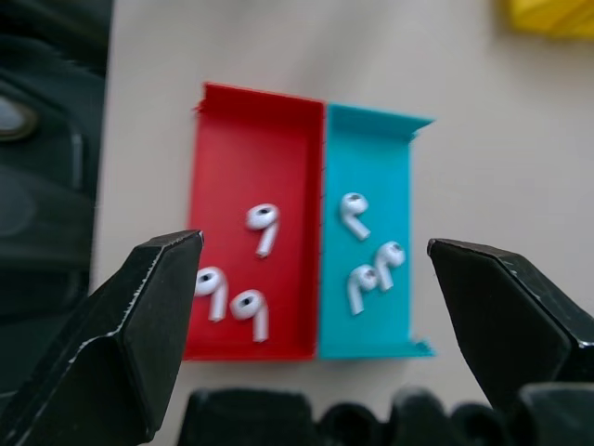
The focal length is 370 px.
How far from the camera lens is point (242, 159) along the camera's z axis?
229 millimetres

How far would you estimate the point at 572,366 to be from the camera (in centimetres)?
5.9

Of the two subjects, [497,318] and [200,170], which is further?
[200,170]

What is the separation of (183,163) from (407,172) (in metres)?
0.15

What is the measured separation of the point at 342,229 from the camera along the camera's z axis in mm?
239

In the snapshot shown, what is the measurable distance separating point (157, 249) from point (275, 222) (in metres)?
0.15

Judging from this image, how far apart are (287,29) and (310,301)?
0.601ft

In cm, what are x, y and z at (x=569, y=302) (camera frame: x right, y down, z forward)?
(4.9, 1.4, 6.4)

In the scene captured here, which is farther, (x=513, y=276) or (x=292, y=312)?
(x=292, y=312)

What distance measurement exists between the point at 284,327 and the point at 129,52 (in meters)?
0.19

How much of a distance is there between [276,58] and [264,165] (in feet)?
0.25

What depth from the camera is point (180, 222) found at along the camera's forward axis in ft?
0.71

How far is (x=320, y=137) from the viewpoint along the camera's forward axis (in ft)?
0.72

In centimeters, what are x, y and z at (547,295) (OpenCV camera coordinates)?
(4.6, 1.3, 6.5)

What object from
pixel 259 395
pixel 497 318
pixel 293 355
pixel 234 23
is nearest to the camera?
pixel 259 395

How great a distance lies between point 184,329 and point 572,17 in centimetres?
35.9

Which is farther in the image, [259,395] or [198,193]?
[198,193]

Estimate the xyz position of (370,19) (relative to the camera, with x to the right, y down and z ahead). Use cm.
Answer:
(5.8, -14.9, 26.9)

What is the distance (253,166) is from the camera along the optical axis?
230 millimetres

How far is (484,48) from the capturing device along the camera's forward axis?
290mm

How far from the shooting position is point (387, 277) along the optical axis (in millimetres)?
236

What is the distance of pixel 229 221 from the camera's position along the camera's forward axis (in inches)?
8.73

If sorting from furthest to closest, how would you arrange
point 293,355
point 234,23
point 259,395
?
point 234,23
point 293,355
point 259,395
